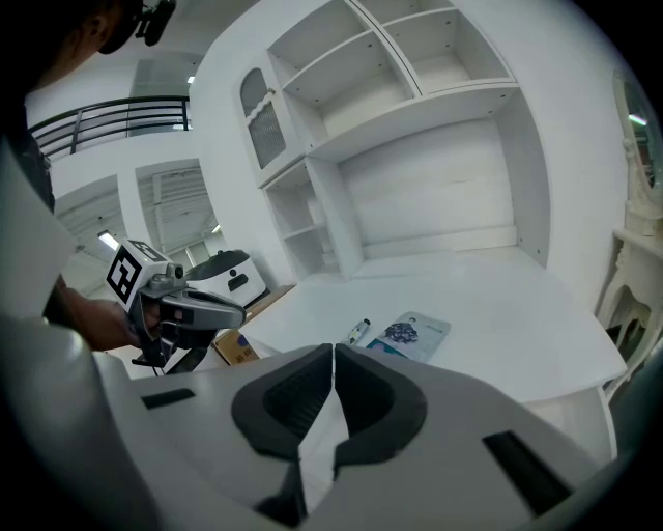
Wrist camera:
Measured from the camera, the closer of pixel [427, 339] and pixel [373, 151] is pixel [427, 339].
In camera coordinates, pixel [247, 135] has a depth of 545 millimeters.
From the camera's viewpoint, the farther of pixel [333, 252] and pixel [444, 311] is pixel [333, 252].
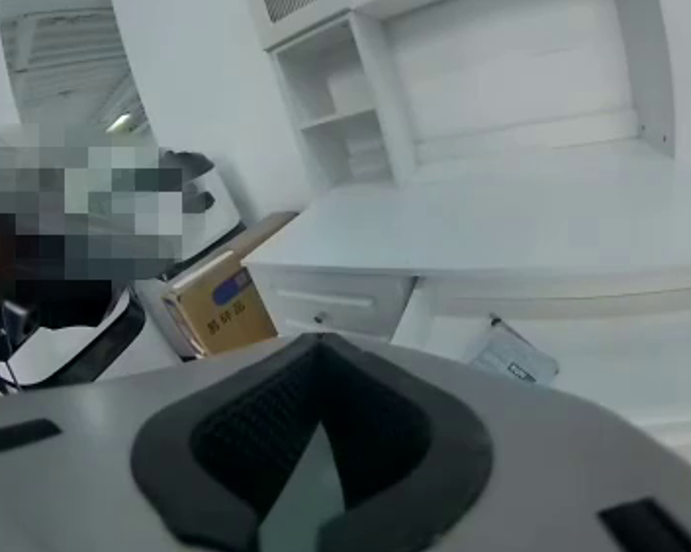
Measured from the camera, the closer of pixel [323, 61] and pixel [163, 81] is pixel [323, 61].
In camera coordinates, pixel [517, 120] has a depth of 740 millimeters.
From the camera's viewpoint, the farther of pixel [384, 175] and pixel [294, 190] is pixel [294, 190].
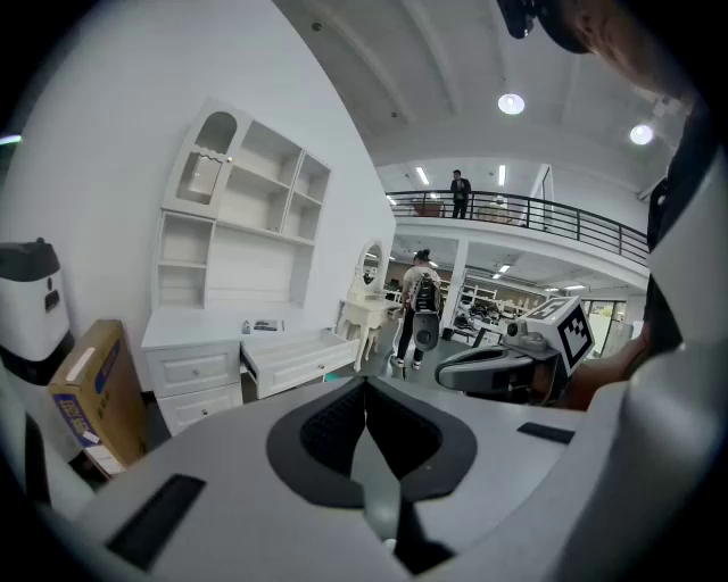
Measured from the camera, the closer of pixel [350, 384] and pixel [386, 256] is pixel [350, 384].
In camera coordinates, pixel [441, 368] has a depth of 177 millimeters.
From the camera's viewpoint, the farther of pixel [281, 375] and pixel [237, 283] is pixel [237, 283].
